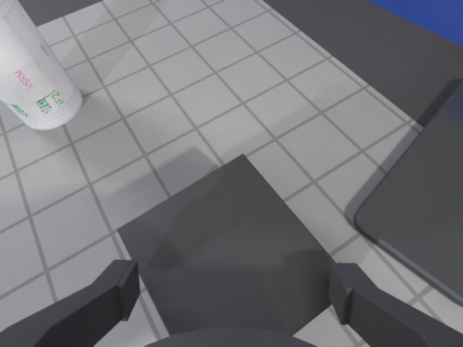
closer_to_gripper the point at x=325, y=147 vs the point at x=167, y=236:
The point at x=167, y=236
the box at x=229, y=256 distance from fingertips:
0.6 in
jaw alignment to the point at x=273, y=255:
Right by 0.7 in / up by 0.1 in
